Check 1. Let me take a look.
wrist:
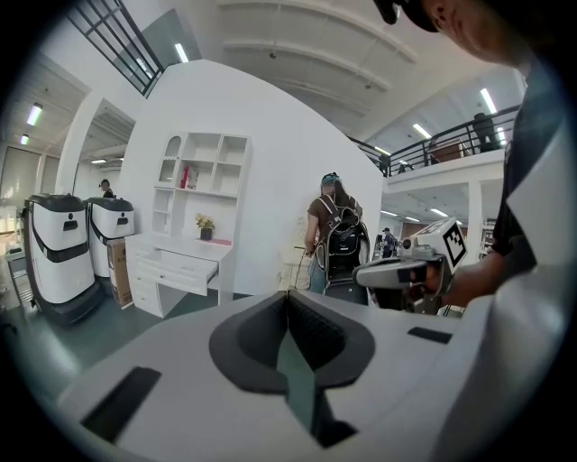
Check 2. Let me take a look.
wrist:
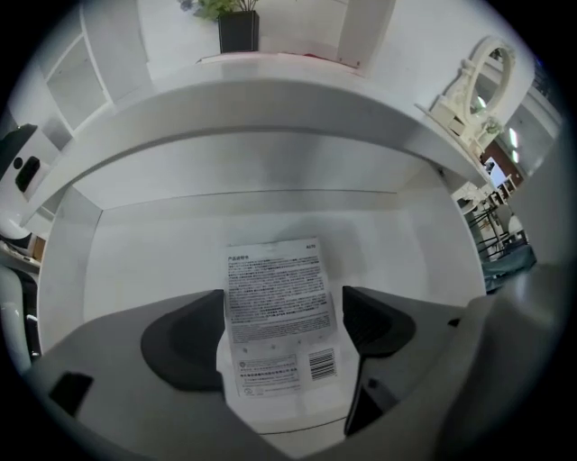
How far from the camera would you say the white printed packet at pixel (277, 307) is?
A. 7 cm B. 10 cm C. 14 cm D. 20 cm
B. 10 cm
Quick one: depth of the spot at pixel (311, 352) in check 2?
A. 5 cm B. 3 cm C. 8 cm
C. 8 cm
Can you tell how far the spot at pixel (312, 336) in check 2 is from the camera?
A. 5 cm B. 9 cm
B. 9 cm
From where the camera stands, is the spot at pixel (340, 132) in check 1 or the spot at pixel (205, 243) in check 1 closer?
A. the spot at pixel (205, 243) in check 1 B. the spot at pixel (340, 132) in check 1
A. the spot at pixel (205, 243) in check 1
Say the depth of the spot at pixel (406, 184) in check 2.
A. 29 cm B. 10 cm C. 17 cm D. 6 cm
C. 17 cm
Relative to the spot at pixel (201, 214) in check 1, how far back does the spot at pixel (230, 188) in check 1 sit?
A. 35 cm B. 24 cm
B. 24 cm
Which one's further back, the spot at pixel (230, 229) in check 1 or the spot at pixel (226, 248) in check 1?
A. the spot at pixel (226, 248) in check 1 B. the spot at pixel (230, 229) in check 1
B. the spot at pixel (230, 229) in check 1
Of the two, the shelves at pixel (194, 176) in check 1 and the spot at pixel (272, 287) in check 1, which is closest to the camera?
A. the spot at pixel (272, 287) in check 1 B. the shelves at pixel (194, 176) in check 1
B. the shelves at pixel (194, 176) in check 1
